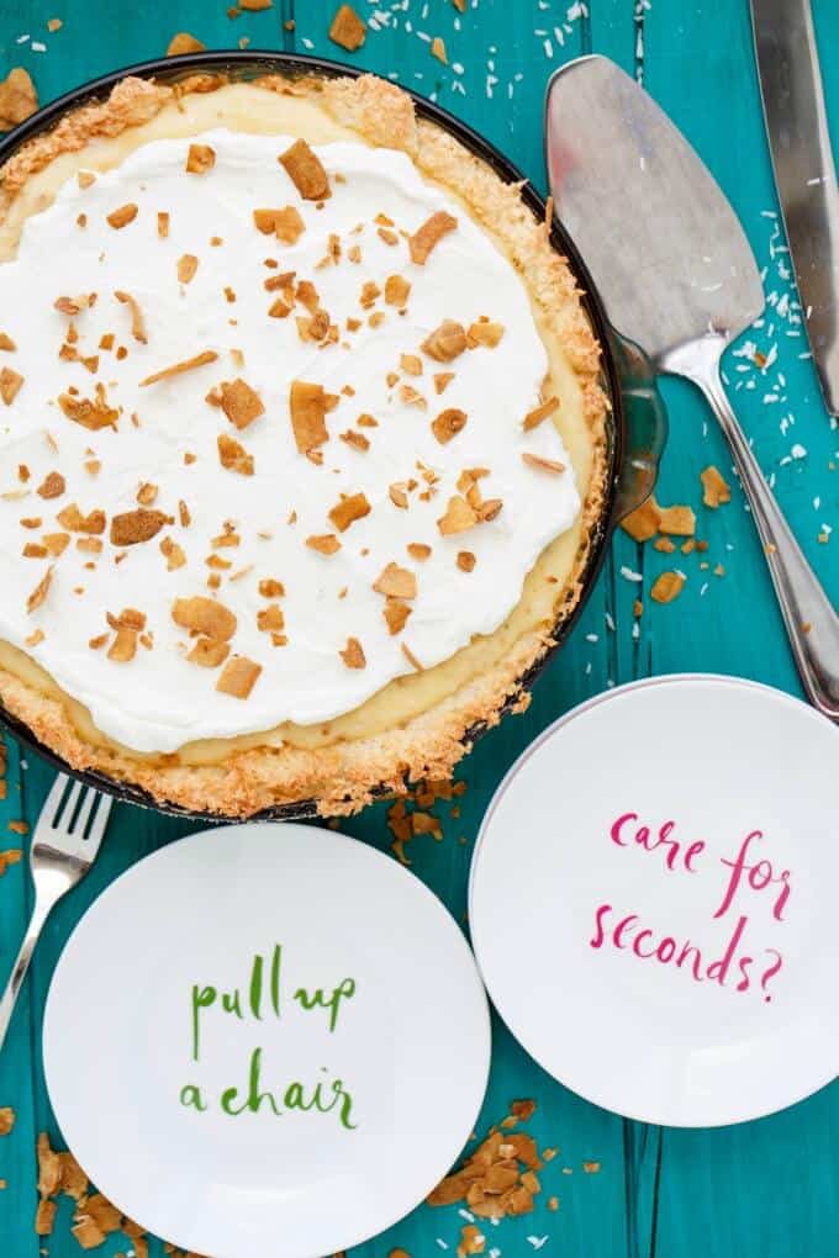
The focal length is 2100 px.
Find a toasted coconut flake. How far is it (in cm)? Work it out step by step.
Location: (181, 368)
Opposite edges: (140, 384), (216, 354)
Size in pixels = sqrt((216 - 140)^2 + (384 - 354)^2) = 82 px
True size ≈ 3.0 cm
Distance = focal length * true size / size in pixels = 2100 * 3.0 / 82 = 76.8 cm
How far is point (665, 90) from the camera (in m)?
0.91
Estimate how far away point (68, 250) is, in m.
0.77
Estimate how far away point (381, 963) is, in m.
0.90
